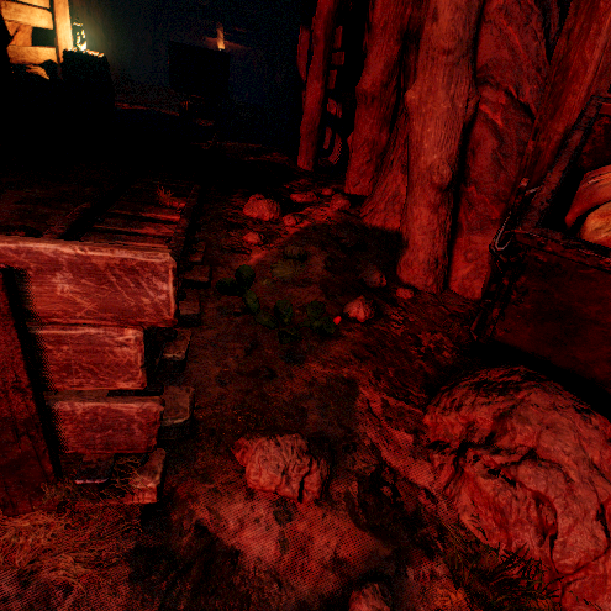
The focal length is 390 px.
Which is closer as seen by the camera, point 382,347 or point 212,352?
point 212,352

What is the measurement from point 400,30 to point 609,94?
2.04 meters

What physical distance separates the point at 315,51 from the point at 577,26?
449cm

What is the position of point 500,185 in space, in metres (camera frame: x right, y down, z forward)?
(1.46, -0.89, 2.86)

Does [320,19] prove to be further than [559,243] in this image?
Yes

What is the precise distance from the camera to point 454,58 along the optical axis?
272cm

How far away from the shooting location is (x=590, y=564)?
4.12 ft

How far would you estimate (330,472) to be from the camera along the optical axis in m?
1.53

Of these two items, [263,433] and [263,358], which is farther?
[263,358]

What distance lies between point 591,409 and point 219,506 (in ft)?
4.98

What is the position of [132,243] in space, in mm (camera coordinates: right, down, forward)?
(-1209, -432, 2920)

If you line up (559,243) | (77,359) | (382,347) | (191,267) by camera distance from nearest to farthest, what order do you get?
(77,359), (559,243), (382,347), (191,267)

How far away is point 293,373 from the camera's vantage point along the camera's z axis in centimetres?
205

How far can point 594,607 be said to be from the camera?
1.24 metres

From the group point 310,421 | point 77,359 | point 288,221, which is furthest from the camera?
point 288,221

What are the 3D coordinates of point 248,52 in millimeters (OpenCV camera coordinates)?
(-2570, -11833, 19129)

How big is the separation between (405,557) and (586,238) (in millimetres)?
1379

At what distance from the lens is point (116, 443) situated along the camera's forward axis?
118 centimetres

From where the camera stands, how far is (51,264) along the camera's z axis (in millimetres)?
907

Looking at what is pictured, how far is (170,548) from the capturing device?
1329mm

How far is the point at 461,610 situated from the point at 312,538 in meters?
0.55

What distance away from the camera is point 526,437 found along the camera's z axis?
147 cm

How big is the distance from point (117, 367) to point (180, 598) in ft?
2.53
